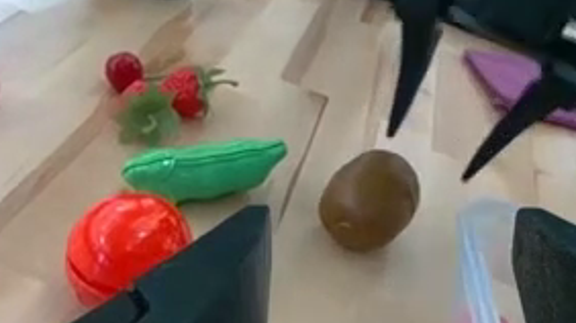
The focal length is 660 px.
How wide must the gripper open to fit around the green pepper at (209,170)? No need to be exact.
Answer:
approximately 3 cm
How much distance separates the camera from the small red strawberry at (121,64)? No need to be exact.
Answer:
approximately 43 cm
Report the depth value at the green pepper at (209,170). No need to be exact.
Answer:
approximately 36 cm
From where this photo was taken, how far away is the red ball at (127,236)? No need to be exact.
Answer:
approximately 28 cm
